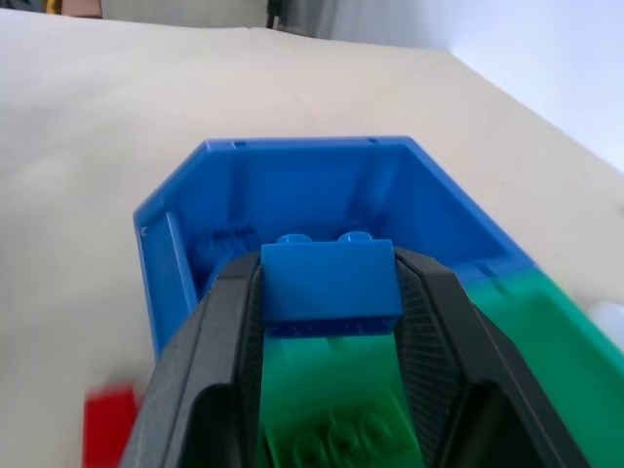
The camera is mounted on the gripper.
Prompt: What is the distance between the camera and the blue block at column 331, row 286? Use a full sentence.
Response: From the lens, the blue block at column 331, row 286 is about 3 inches away.

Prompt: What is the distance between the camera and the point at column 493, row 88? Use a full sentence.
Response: From the lens, the point at column 493, row 88 is about 26 inches away.

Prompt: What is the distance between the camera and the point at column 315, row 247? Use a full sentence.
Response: From the lens, the point at column 315, row 247 is about 4 inches away.

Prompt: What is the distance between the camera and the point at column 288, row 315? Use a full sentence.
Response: From the lens, the point at column 288, row 315 is about 3 inches away.

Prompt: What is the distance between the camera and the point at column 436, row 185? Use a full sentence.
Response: From the lens, the point at column 436, row 185 is about 9 inches away.

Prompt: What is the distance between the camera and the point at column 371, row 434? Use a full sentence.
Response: From the lens, the point at column 371, row 434 is about 6 inches away.

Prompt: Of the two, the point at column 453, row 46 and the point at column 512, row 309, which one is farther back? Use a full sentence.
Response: Comparing how far the point at column 453, row 46 and the point at column 512, row 309 are from the camera, the farther is the point at column 453, row 46.

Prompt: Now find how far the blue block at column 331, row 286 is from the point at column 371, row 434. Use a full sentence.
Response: The vector from the point at column 371, row 434 to the blue block at column 331, row 286 has a length of 4 inches.

